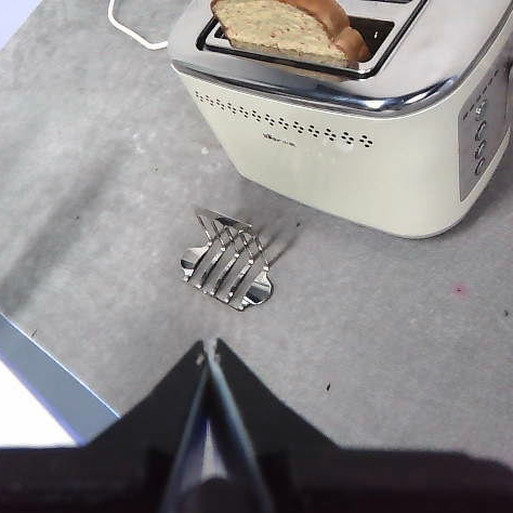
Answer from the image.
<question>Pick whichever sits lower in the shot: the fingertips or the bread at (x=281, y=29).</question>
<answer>the fingertips</answer>
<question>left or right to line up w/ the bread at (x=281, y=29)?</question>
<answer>right</answer>
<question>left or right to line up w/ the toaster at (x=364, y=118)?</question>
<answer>right</answer>
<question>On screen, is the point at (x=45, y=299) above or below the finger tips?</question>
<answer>above</answer>
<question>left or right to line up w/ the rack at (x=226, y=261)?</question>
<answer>right</answer>
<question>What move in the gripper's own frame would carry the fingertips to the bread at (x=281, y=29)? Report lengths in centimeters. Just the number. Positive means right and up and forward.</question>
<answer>(5, 10, 26)</answer>
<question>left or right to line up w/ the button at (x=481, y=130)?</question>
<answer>right</answer>
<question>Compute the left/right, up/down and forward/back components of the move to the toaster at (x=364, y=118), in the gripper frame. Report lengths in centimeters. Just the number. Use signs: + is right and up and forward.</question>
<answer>(10, 4, 21)</answer>
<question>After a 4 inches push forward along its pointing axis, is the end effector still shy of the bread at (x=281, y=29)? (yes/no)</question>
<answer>yes</answer>
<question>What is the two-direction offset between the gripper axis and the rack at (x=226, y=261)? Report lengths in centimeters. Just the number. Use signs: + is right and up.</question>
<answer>(2, -12)</answer>
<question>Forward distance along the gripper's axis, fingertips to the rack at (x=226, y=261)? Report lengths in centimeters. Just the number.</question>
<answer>37</answer>
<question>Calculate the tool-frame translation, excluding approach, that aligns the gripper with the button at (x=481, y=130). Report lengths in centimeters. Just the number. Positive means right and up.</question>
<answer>(19, 3)</answer>
